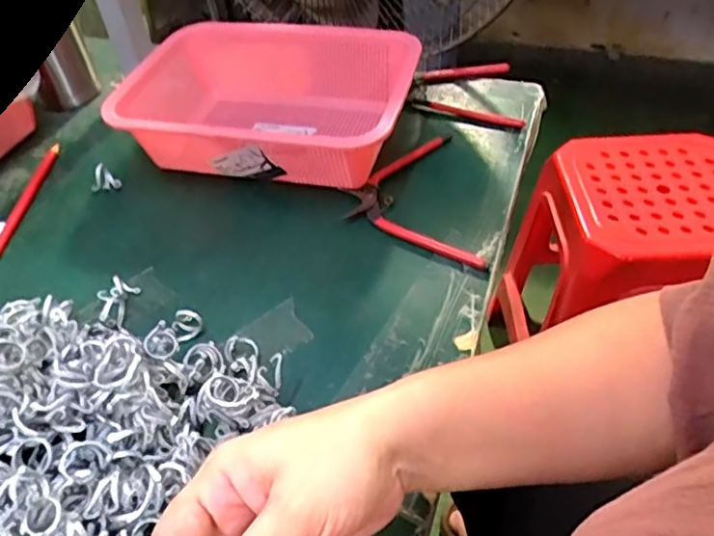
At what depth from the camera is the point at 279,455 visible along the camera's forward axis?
0.241 meters

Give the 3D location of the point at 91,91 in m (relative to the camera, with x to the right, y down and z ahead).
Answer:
(-0.309, -0.206, 0.686)

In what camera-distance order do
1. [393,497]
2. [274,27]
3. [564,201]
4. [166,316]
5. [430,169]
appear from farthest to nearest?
1. [564,201]
2. [274,27]
3. [430,169]
4. [166,316]
5. [393,497]

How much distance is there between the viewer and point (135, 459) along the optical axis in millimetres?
350

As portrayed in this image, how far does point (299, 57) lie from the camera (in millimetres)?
621

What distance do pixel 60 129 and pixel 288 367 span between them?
417mm

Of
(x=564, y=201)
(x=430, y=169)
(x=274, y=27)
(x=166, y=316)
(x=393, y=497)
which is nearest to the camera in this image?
(x=393, y=497)

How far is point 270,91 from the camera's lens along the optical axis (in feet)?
2.085

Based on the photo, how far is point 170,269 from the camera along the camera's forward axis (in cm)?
48.8

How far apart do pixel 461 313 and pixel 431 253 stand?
0.064 metres

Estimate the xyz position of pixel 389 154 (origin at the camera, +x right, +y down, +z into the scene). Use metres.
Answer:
(0.033, -0.115, 0.597)

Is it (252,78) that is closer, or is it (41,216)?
(41,216)

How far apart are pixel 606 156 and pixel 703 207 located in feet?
0.561

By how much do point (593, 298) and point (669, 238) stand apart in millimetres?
132

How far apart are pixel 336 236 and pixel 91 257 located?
0.214 metres

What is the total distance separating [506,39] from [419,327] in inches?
75.21

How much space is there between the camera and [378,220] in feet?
1.644

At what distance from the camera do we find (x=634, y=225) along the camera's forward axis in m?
0.845

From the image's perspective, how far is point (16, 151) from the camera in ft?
2.019

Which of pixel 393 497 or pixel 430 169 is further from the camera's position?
pixel 430 169

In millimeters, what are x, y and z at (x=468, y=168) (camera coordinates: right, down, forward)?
(105, -94, 555)

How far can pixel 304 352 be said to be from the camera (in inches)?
16.60
